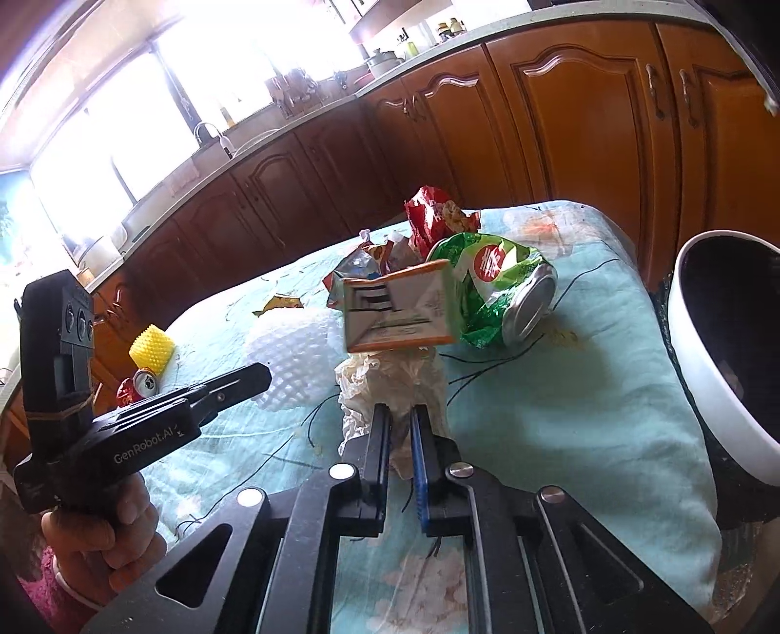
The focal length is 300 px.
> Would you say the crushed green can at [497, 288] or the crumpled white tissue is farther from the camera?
The crushed green can, I'd say.
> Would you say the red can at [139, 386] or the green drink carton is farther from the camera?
The red can, I'd say.
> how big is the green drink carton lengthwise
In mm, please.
Probably 46 mm.
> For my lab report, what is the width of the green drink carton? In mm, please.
Around 29 mm, I'd say.
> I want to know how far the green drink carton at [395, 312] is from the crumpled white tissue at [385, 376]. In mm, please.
Close to 26 mm.
